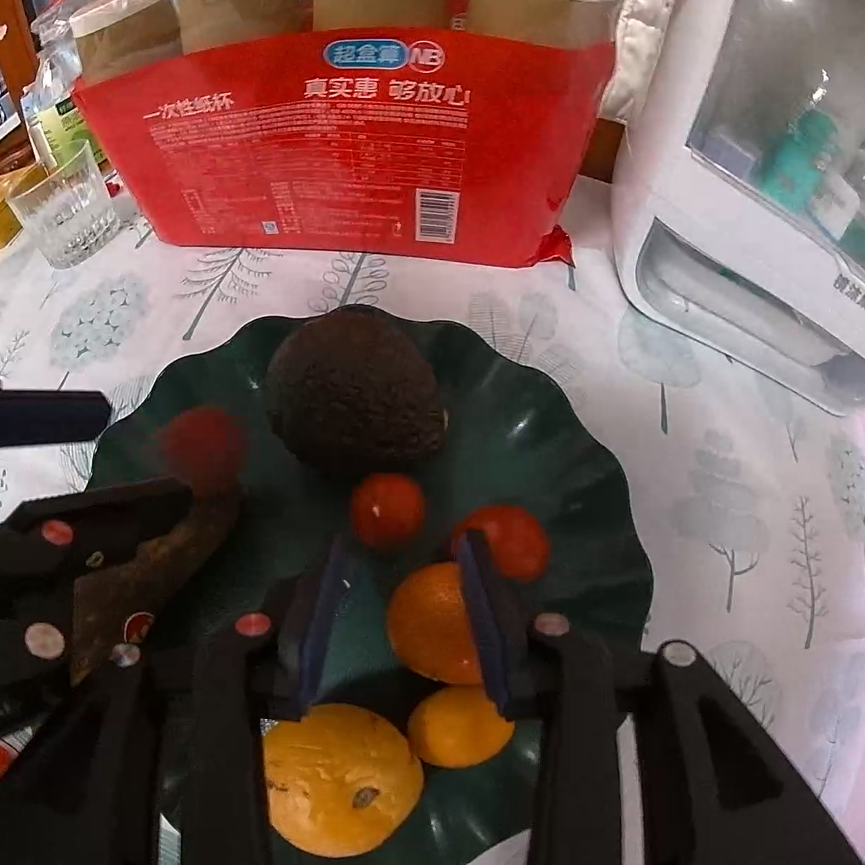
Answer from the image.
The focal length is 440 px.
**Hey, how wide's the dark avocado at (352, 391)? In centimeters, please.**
Something like 6.2 cm.

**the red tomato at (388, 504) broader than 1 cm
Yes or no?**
Yes.

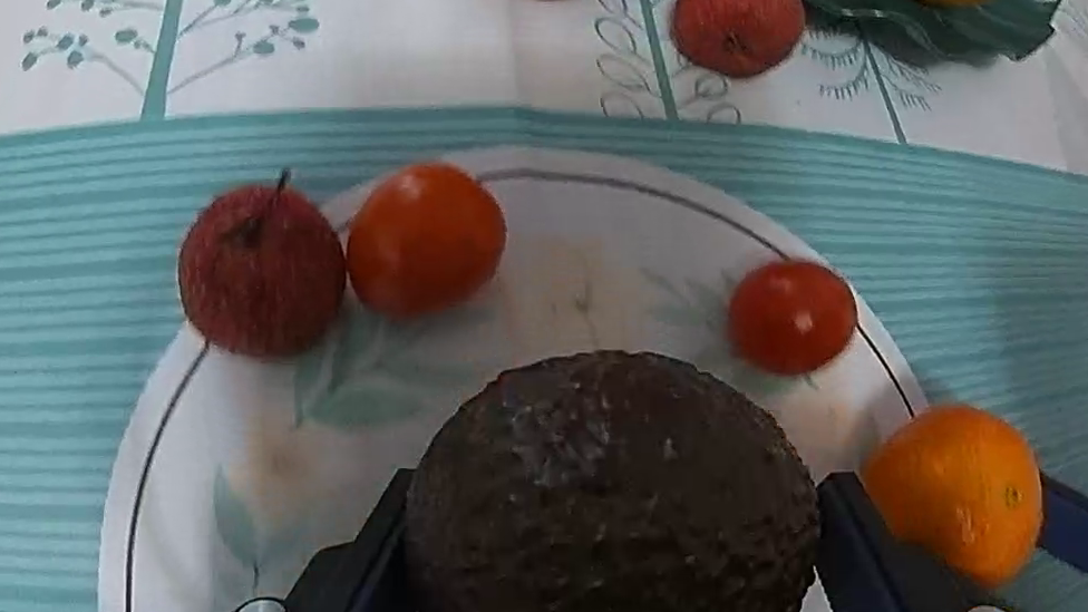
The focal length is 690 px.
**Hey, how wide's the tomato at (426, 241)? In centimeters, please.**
Something like 3.0 cm.

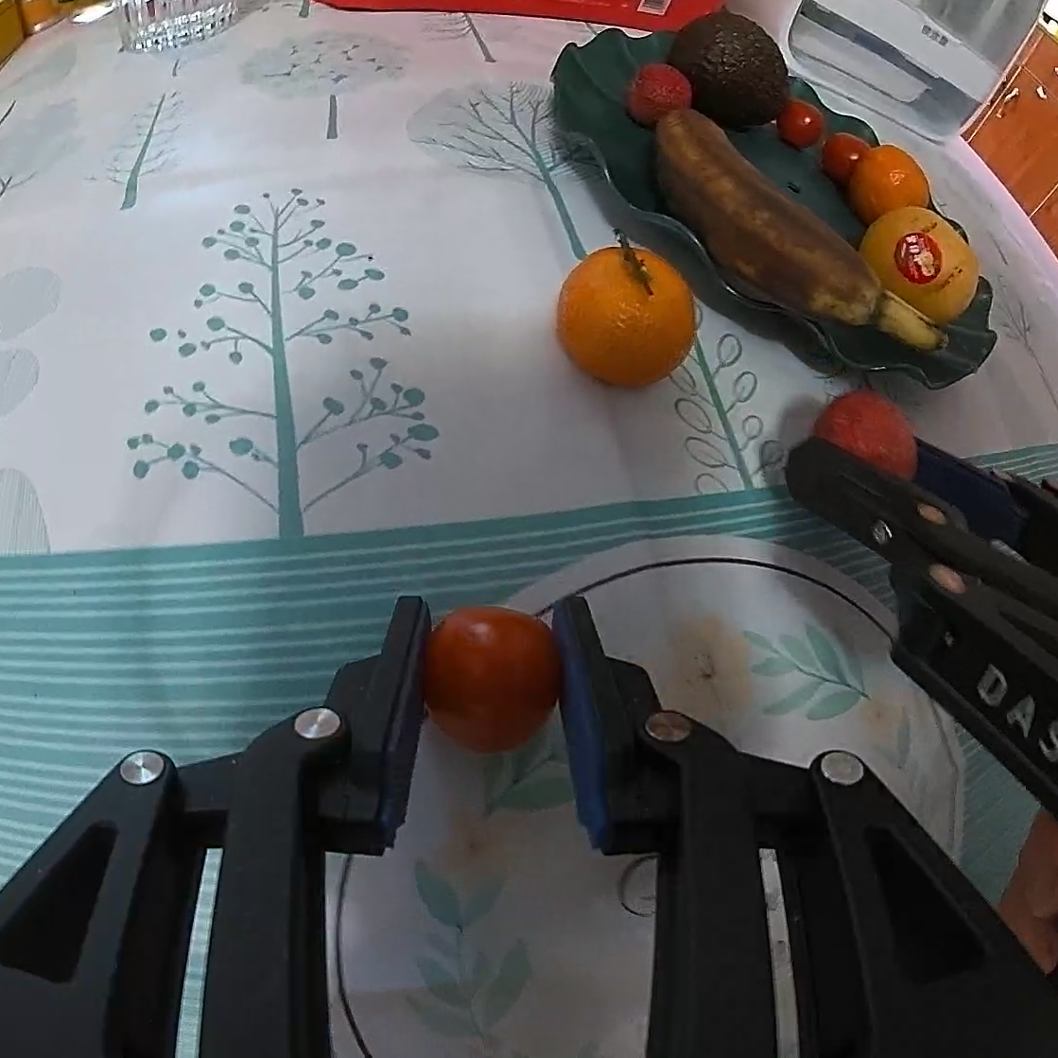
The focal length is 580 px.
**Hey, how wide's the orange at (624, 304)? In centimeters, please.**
Something like 3.8 cm.

